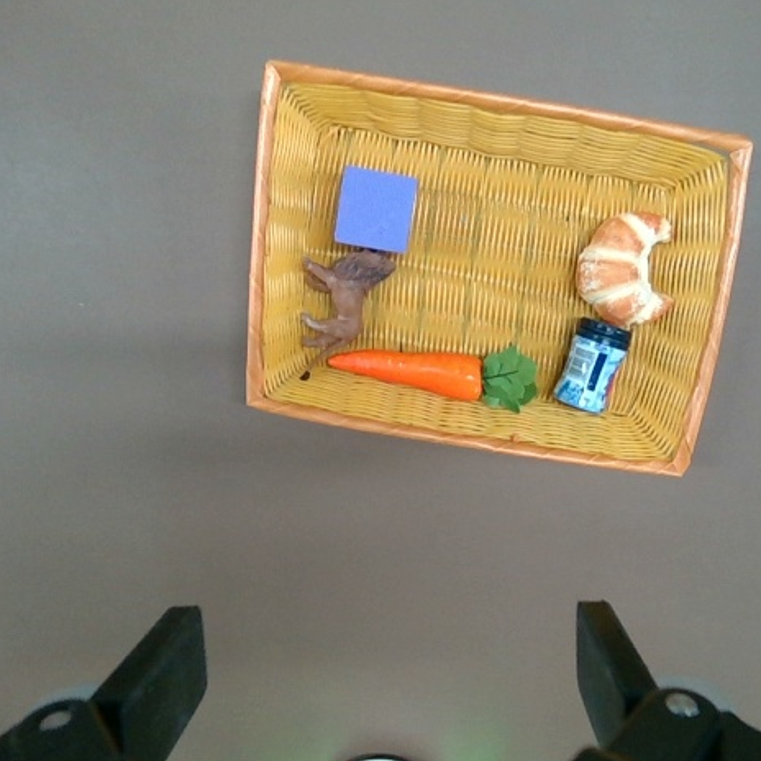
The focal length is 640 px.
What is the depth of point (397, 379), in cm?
58.7
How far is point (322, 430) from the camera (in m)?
0.617
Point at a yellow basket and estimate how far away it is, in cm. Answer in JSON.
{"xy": [282, 232], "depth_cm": 54.2}
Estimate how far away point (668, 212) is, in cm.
56.9
